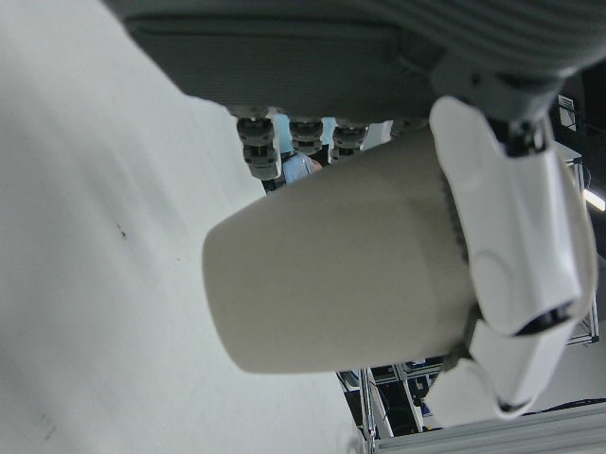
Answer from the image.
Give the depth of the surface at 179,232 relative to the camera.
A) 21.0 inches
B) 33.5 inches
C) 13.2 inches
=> C
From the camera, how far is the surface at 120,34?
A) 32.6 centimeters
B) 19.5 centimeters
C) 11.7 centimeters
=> A
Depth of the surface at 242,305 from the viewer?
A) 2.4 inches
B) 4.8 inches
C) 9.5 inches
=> B
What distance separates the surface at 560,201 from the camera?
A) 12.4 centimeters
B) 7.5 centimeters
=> B
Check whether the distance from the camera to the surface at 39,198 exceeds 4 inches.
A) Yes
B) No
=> A
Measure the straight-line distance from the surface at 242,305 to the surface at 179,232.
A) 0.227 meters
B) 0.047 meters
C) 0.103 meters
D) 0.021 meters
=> A
